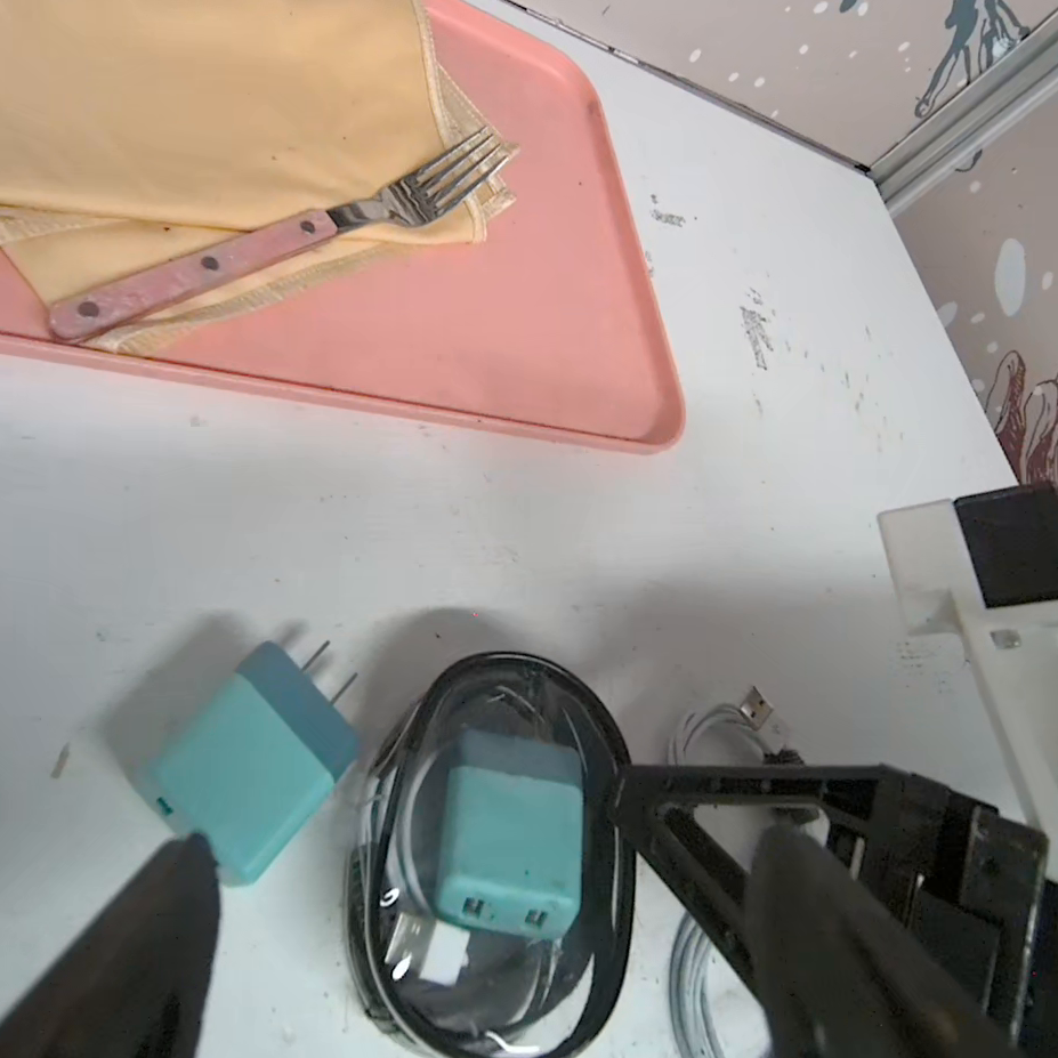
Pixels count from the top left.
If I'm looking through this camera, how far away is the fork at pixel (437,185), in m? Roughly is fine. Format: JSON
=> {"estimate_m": 0.37}
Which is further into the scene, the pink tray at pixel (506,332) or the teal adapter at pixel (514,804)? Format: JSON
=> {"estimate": "pink tray"}
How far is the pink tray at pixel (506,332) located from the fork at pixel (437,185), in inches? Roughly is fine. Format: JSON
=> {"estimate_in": 3}
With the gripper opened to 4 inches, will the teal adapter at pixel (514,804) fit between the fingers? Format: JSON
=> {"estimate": true}
